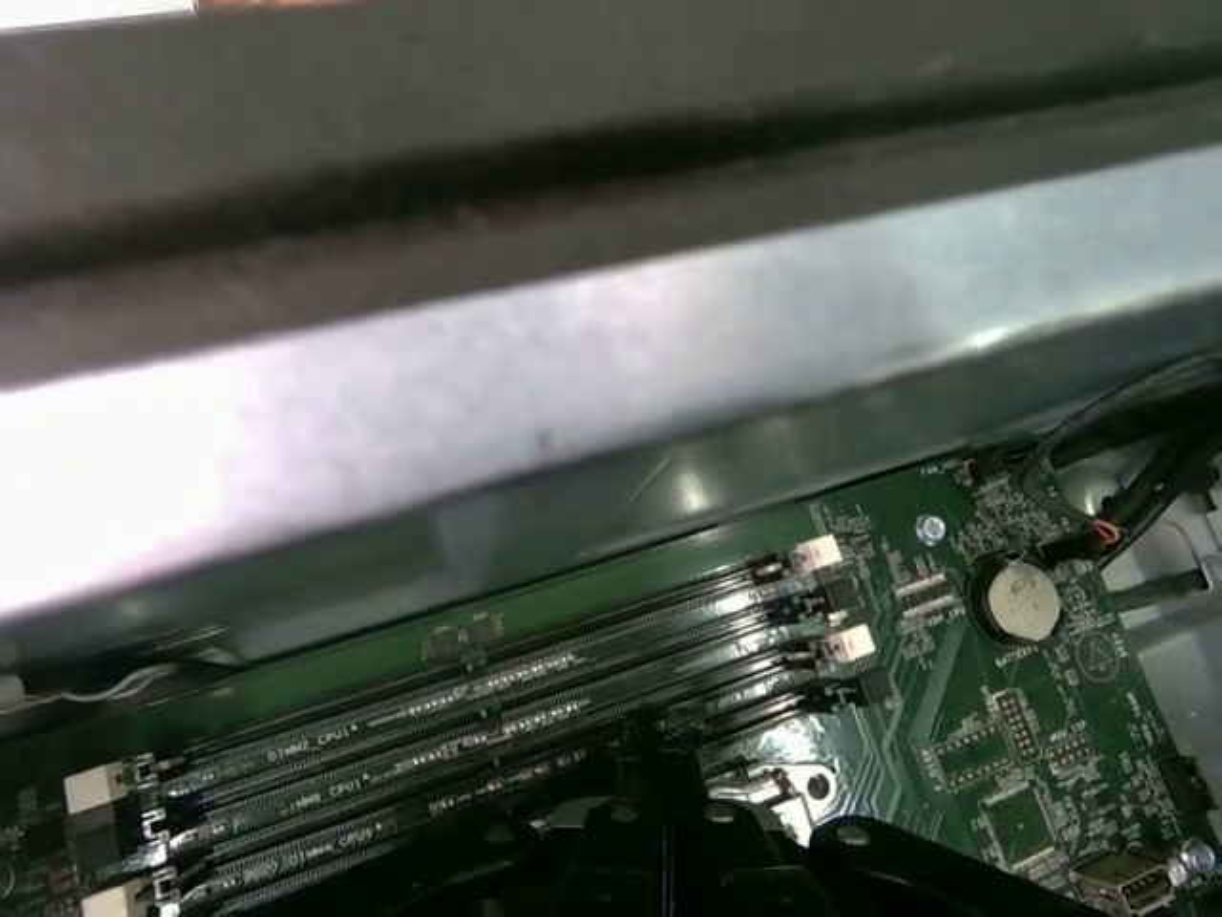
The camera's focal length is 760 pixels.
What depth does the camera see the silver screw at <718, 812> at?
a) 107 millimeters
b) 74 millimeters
a)

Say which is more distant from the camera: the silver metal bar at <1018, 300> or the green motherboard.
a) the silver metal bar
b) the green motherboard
b)

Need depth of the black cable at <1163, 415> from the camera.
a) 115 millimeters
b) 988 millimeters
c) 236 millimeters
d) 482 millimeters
c)

